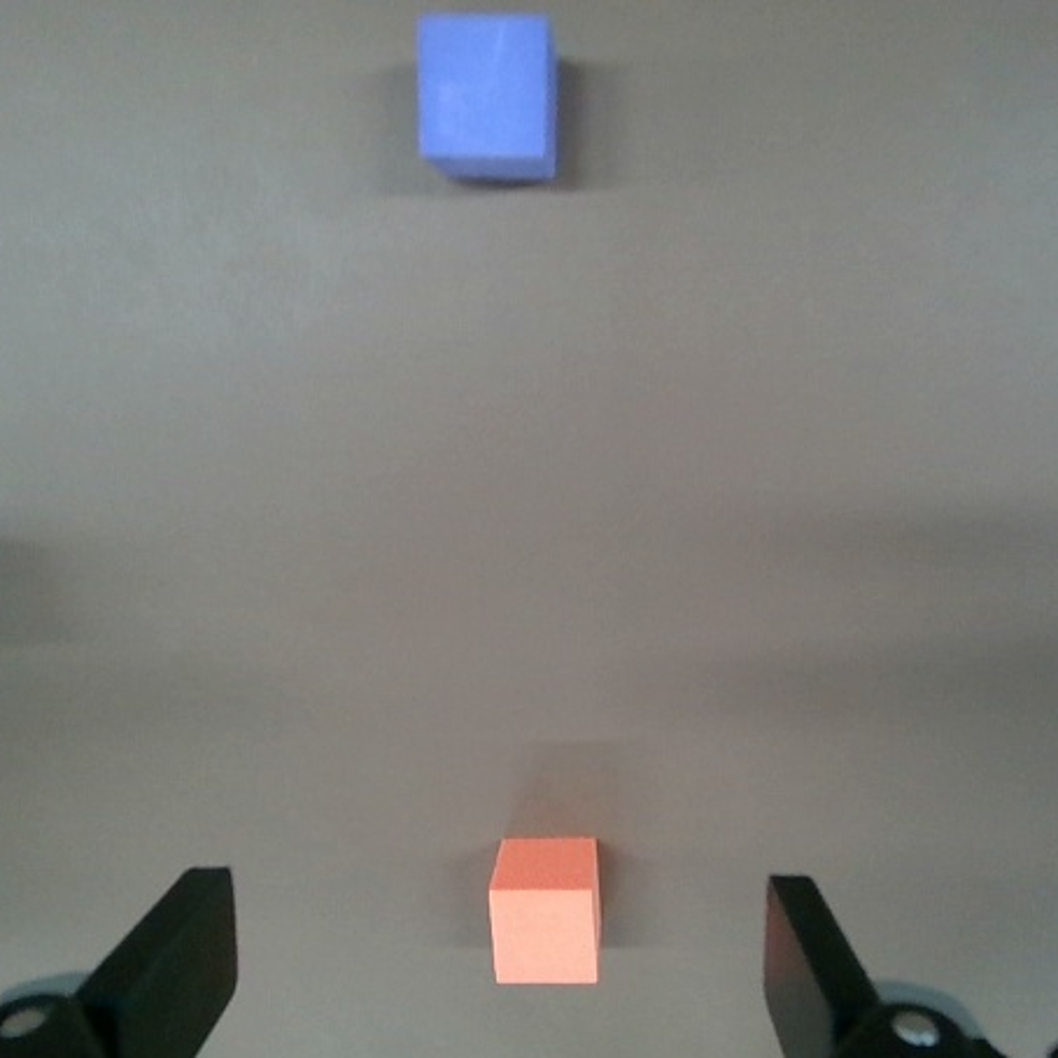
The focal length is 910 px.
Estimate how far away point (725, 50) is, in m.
0.458
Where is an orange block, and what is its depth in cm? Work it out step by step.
Position in the image: (544, 886)
Edge pixels: (545, 840), (545, 982)
Span in pixels = 982 - 840 = 142 px
Real span ~ 8.1 cm
Distance = focal length * real span / span in pixels = 910 * 8.1 / 142 = 51.9 cm
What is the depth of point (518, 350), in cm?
50.0
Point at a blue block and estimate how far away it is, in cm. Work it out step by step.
Position in the image: (485, 68)
Edge pixels: (420, 97), (555, 97)
Span in pixels = 555 - 420 = 135 px
Real span ~ 6.2 cm
Distance = focal length * real span / span in pixels = 910 * 6.2 / 135 = 41.8 cm
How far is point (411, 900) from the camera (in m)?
0.586
